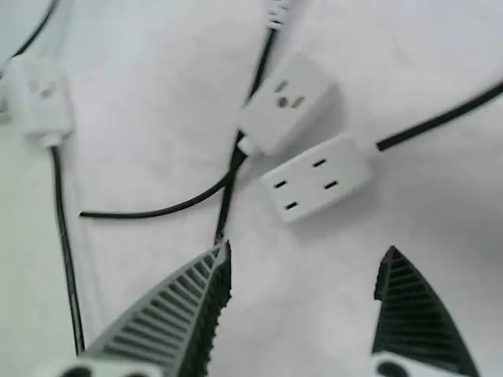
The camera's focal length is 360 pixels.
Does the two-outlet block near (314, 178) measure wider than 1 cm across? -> yep
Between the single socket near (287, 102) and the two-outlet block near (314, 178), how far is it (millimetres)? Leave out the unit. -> 39
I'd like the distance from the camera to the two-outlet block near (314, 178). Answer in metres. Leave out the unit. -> 0.168
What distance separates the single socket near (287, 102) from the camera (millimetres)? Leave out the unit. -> 170
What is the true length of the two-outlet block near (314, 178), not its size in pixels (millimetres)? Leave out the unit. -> 47
